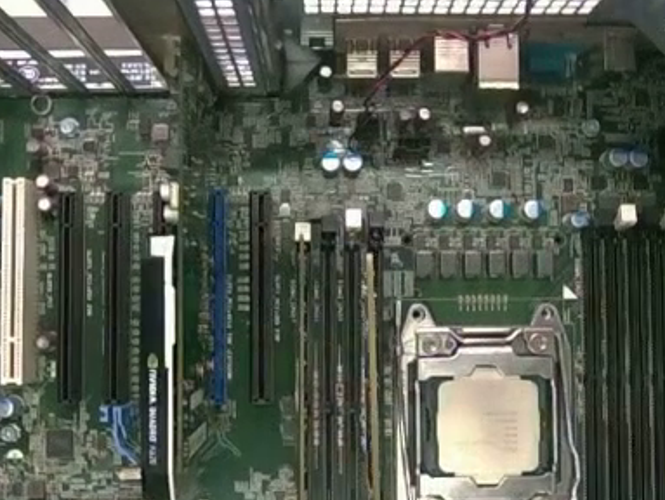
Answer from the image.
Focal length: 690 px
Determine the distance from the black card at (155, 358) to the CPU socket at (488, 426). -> Roughly 14.4 centimeters in a straight line.
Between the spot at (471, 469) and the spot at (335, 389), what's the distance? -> About 6.6 centimeters apart.
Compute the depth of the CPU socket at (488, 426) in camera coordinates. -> It's 28.7 centimeters away.
